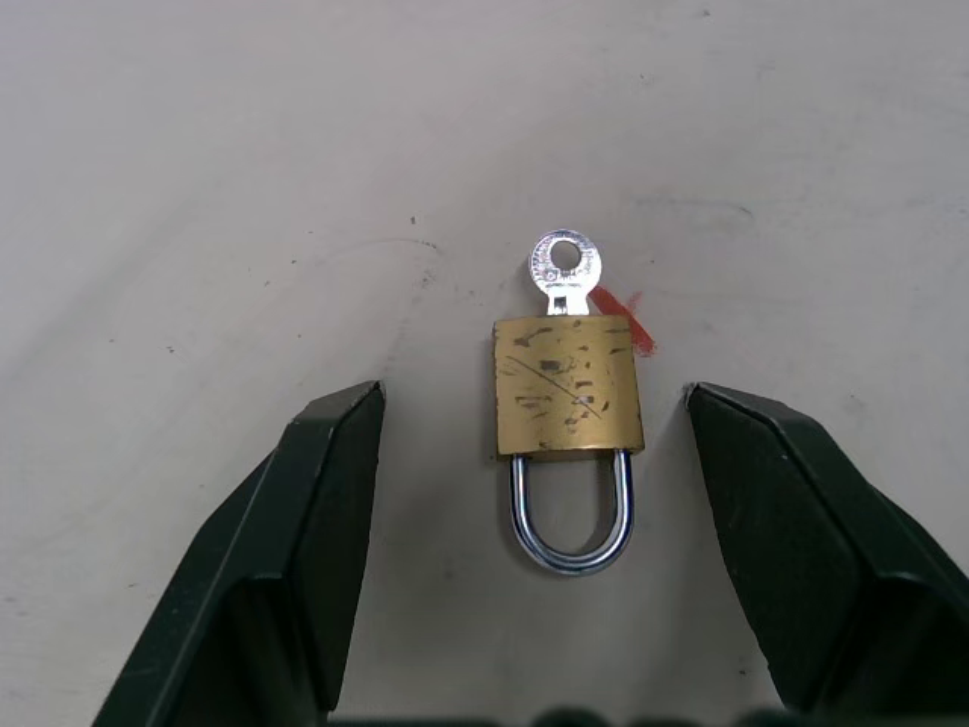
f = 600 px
[request] What's the actual width across the small squarish brass padlock at (563, 362)? Report lengths in cm.
[reply] 2.2 cm
[request] Figure out the length of the small squarish brass padlock at (563, 362). Report lengths in cm.
[reply] 5.9 cm
[request] depth from camera for the small squarish brass padlock at (563, 362)
Report lengths in cm.
[reply] 9.4 cm
